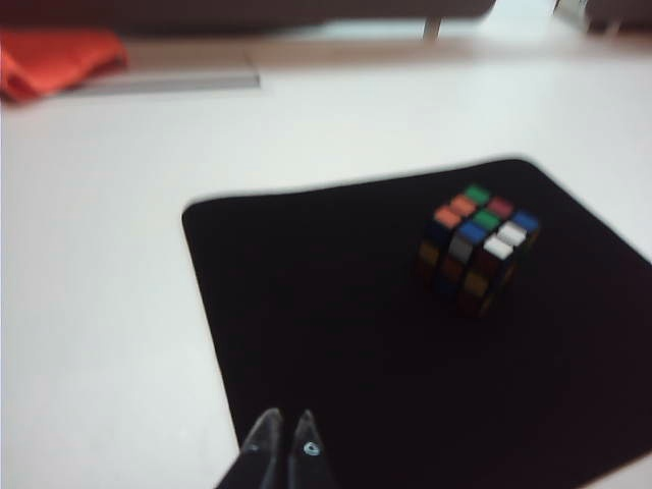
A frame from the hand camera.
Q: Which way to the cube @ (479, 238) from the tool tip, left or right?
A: right
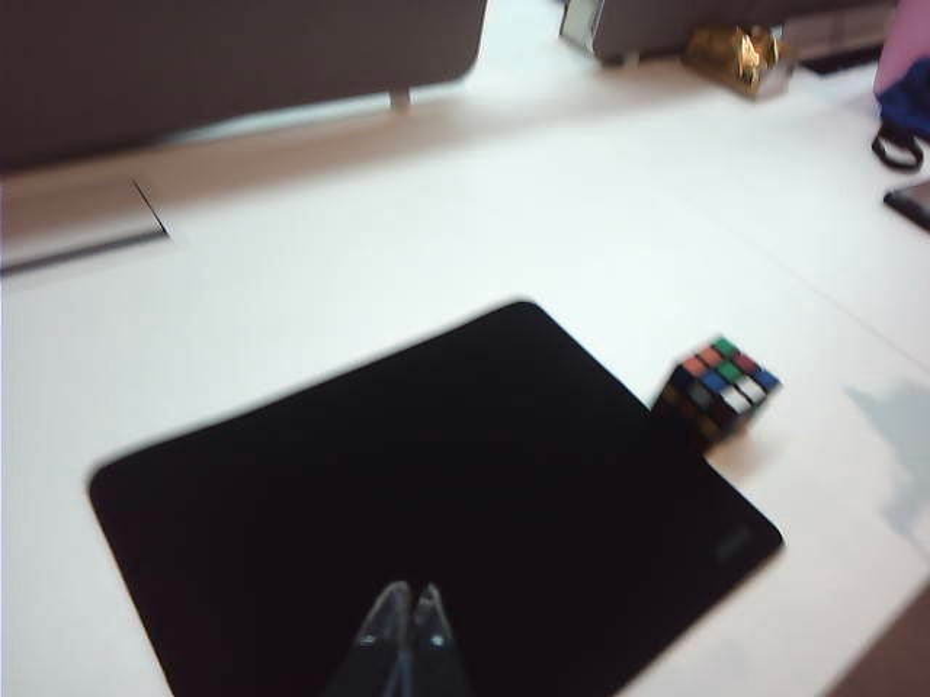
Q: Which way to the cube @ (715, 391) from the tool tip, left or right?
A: right
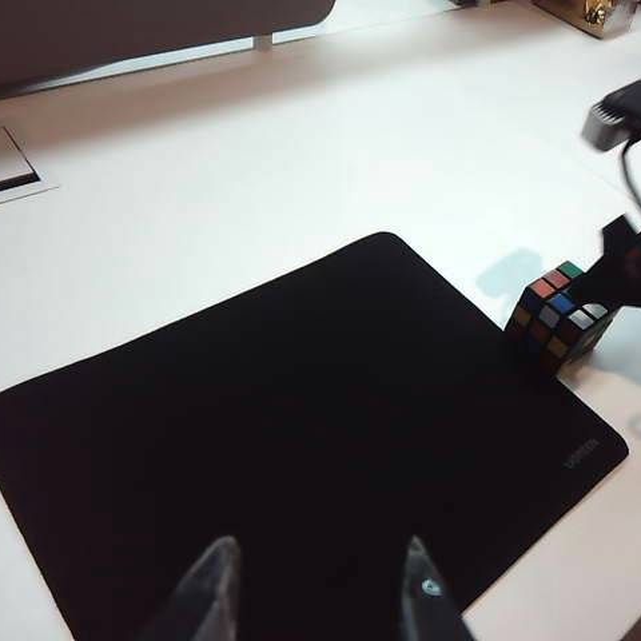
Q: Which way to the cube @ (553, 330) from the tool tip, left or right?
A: right
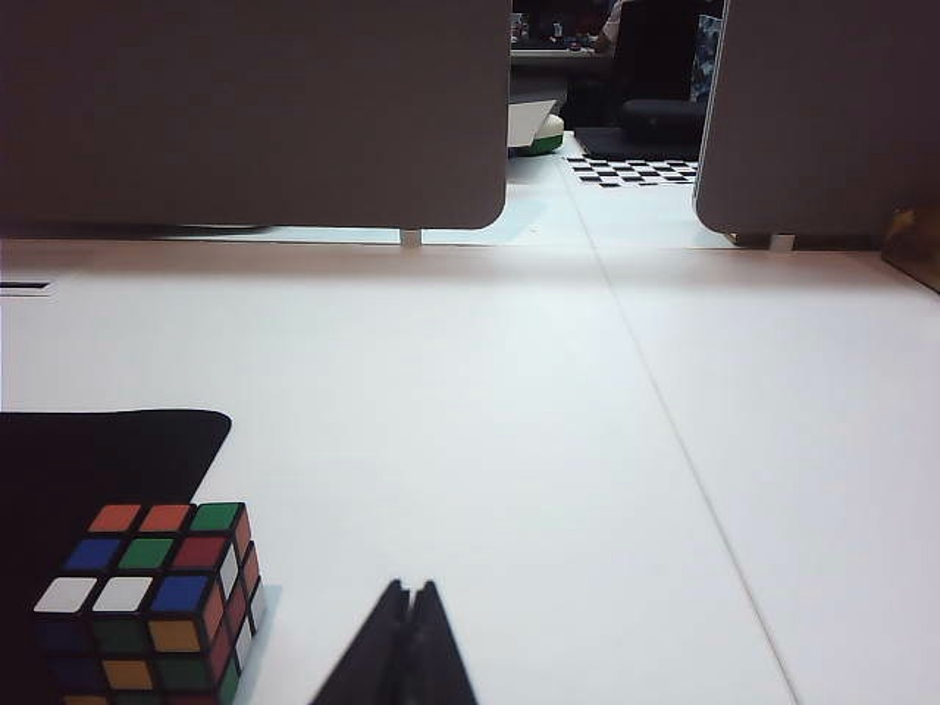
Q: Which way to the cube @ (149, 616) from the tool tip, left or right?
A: left
